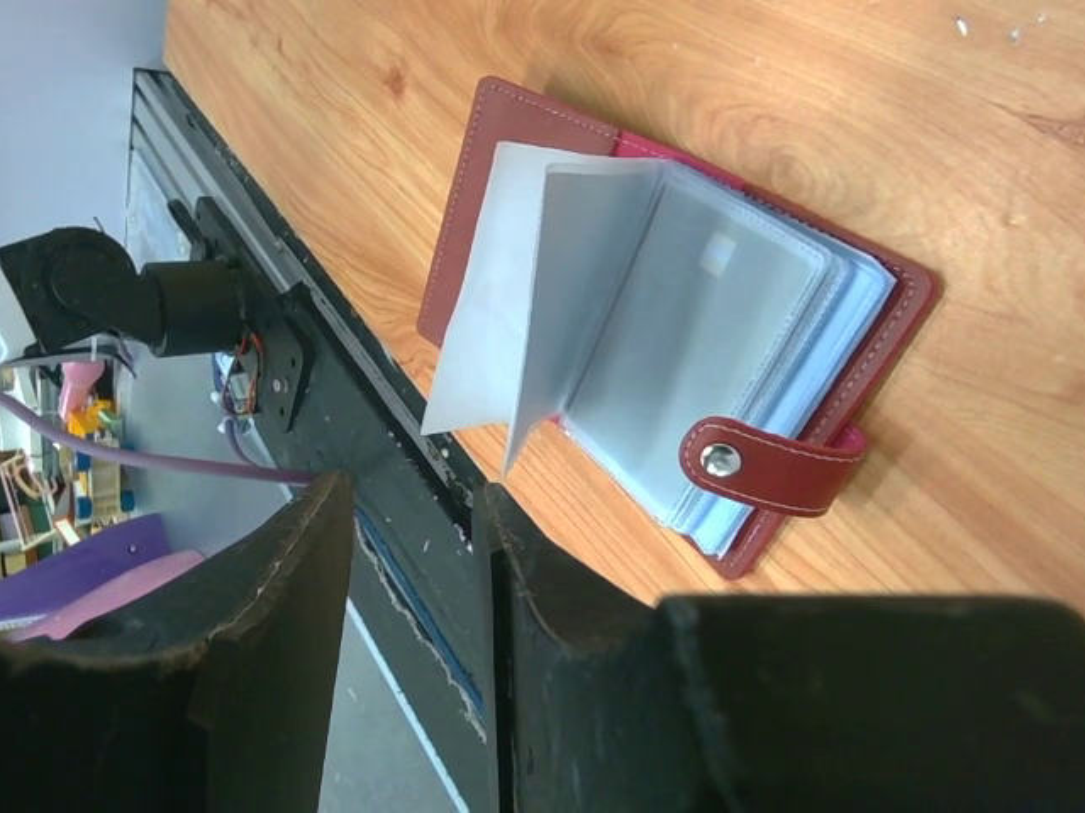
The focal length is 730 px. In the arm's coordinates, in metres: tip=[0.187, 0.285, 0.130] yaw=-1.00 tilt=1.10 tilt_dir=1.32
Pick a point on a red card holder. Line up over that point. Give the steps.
Red card holder: pixel (782, 475)
Where the gripper would land: (713, 426)
Error right in the image ≈ 0.030 m
Error up in the image ≈ -0.006 m
Image right, in the arm's axes = (cos(yaw), sin(yaw)) = (cos(-1.00), sin(-1.00)) = (0.540, -0.841)
Image up, in the arm's axes = (-sin(yaw), cos(yaw)) = (0.841, 0.540)
Move = error right · image right + error up · image up = 0.030 · (0.540, -0.841) + (-0.006) · (0.841, 0.540) = (0.011, -0.028) m
Goal = tip + move = (0.187, 0.285) + (0.011, -0.028) = (0.198, 0.257) m
Length of the move = √(0.011² + (-0.028)²) = 0.030 m
Lined up before moving (within 0.02 m)? 0.030 ≥ 0.02, so no
